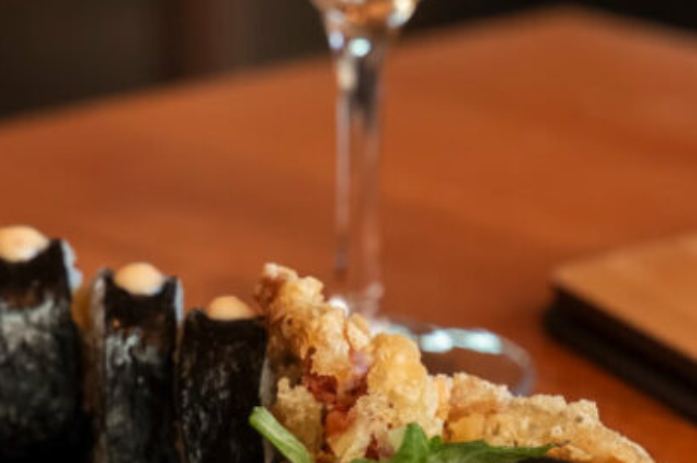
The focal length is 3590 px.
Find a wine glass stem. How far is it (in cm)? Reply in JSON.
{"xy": [356, 168], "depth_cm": 84.1}
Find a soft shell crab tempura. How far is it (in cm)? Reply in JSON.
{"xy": [400, 391], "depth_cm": 64.6}
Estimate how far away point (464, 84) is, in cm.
108.6
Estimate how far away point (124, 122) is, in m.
1.040
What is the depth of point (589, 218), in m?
0.932
